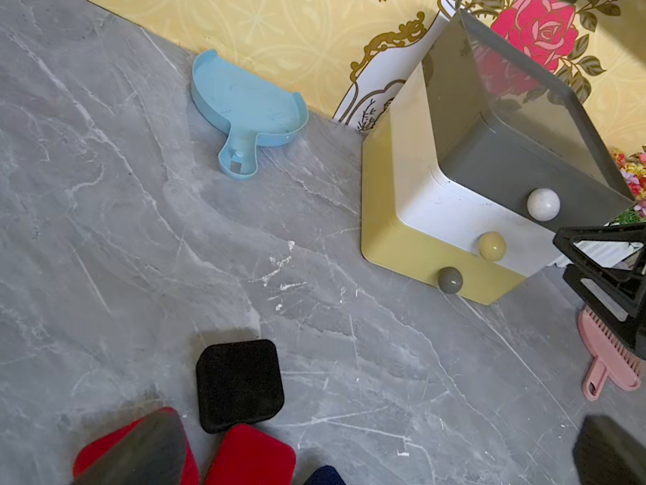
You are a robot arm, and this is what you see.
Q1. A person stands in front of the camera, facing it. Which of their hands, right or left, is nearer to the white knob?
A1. Left

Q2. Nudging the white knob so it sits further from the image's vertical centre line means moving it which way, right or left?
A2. Right

